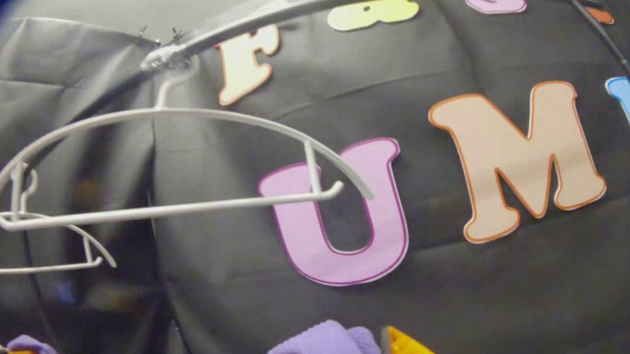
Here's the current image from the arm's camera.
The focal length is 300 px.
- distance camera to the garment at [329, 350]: 3.6 in
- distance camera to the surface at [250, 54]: 28.4 in
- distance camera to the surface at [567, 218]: 14.9 in
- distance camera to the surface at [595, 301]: 12.3 in
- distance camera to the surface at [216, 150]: 26.4 in
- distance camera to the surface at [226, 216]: 23.9 in
